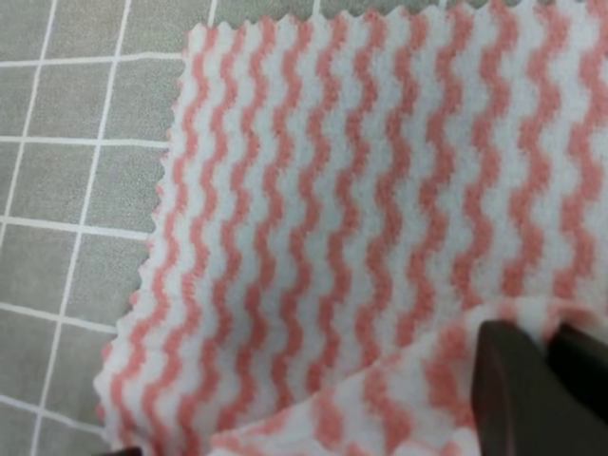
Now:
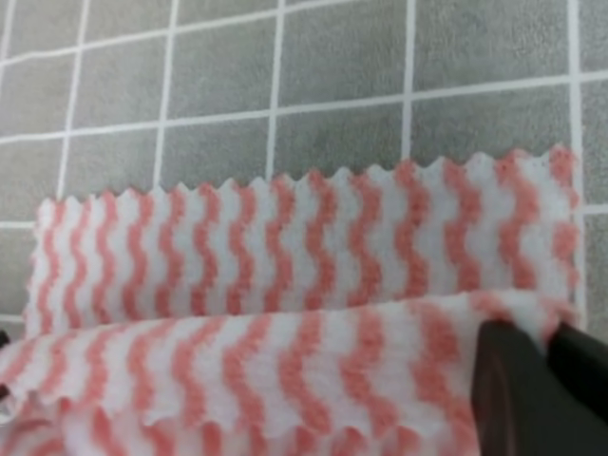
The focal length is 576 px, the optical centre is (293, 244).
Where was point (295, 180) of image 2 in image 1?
[475, 7]
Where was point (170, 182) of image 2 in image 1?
[331, 11]
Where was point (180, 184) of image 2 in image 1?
[343, 12]
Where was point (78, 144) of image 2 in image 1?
out of view
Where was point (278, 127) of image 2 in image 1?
out of view
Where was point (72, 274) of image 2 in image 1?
[221, 96]
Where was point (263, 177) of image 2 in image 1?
[437, 4]
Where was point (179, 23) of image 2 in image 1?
out of view
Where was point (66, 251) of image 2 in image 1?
[215, 74]
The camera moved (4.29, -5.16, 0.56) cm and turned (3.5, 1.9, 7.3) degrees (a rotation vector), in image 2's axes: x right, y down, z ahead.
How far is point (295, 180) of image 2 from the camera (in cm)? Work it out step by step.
In image 1: (475, 7)
Lens distortion: small
Corrected for the turn = (475, 7) rotated by (-3.5, -1.9, -7.3) degrees = (422, 30)
Parallax in y = 30 - 180 = -150 px
Pixels from centre = 30 - 244 = -214 px
Depth = (focal length * move down - pixels from centre * move ahead) / parallax = (576 * (-5.16) - (-214) * 0.56) / (-150) = (-2972.16 - (-119.84)) / (-150) = -2852.32 / (-150) = 19.0 cm
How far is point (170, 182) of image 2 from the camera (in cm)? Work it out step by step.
In image 1: (331, 11)
Lens distortion: small
Corrected for the turn = (331, 11) rotated by (-3.5, -1.9, -7.3) degrees = (284, 49)
Parallax in y = 49 - 182 = -133 px
Pixels from centre = 49 - 244 = -195 px
Depth = (focal length * move down - pixels from centre * move ahead) / parallax = (576 * (-5.16) - (-195) * 0.56) / (-133) = (-2972.16 - (-109.2)) / (-133) = -2862.96 / (-133) = 21.5 cm
